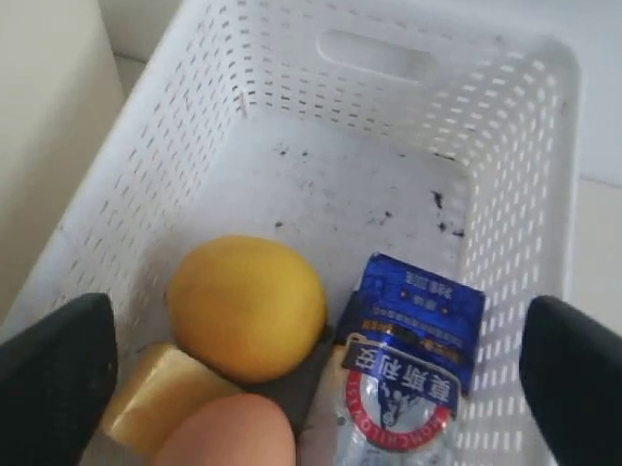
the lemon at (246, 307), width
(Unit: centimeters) It's about 5.8 centimeters across.
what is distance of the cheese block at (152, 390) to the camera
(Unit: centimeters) It's about 17.5 centimeters away.
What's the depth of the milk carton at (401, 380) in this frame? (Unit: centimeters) Estimated at 17.9 centimeters.
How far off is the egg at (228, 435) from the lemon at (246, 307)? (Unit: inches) Roughly 1.6 inches in a straight line.
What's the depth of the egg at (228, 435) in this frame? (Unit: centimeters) That's 15.9 centimeters.
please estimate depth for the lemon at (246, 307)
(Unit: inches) About 7.2 inches.
